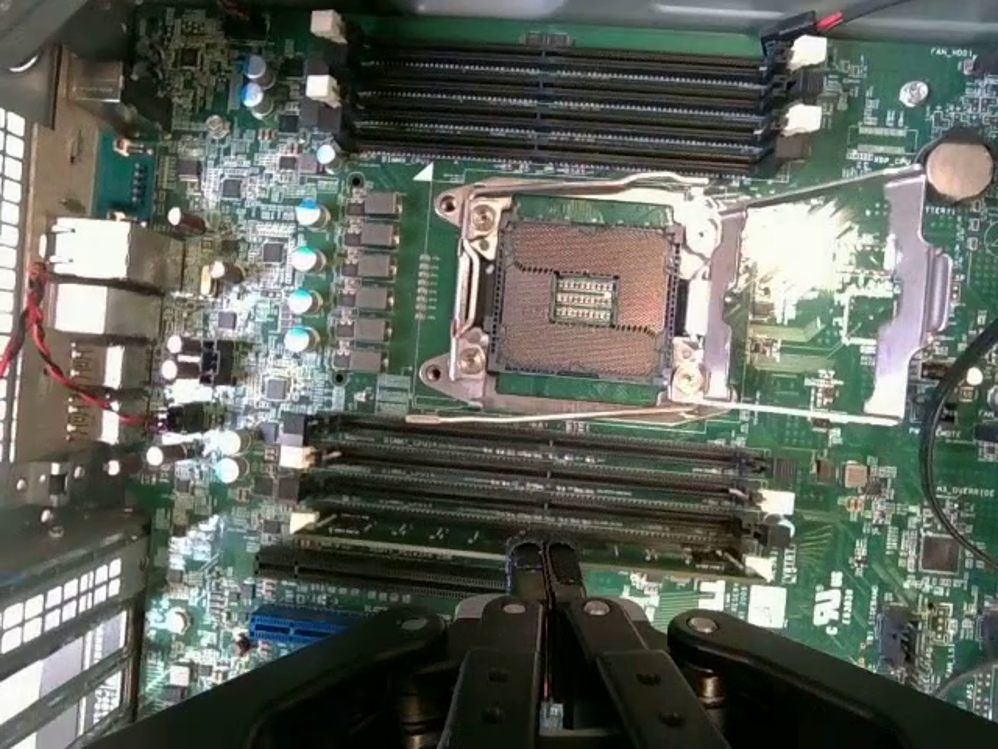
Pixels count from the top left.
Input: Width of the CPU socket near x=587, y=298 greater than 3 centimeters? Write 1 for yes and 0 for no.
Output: 1
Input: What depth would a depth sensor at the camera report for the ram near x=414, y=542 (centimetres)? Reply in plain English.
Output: Roughly 18.5 centimeters.
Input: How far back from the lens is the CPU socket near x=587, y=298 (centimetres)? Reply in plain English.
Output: Estimated at 20.0 centimeters.
